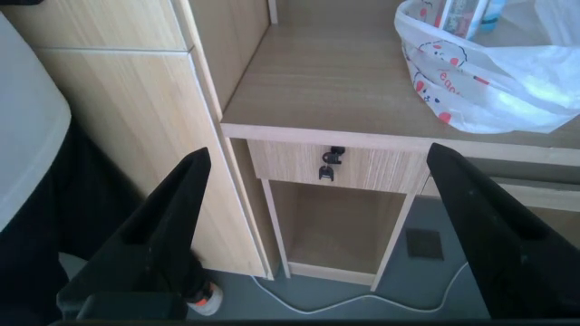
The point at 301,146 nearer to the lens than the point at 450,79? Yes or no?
no
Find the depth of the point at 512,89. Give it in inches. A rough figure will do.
~13 inches
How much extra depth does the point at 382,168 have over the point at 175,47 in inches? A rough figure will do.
~5 inches
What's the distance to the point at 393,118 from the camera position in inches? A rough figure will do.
~17 inches
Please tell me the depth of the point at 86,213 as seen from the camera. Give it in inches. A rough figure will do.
~20 inches
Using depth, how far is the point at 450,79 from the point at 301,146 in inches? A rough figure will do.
~9 inches
